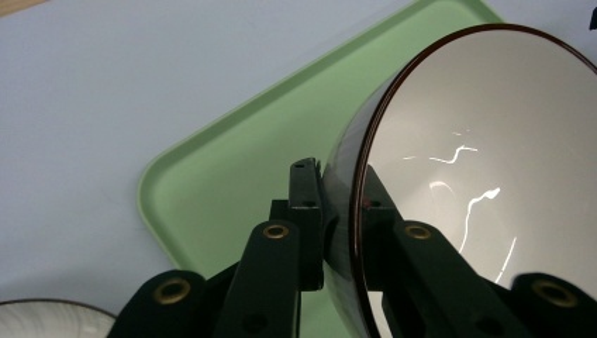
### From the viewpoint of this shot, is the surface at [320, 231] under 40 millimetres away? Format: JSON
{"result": false}

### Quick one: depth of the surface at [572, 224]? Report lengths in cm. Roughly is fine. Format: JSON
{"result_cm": 17}

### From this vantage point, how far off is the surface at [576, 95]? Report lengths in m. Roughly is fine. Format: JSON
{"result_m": 0.15}

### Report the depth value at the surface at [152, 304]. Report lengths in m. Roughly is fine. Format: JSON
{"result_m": 0.06}

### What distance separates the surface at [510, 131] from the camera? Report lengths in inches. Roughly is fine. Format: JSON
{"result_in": 7}

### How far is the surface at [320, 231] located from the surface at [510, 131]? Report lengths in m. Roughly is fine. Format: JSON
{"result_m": 0.15}

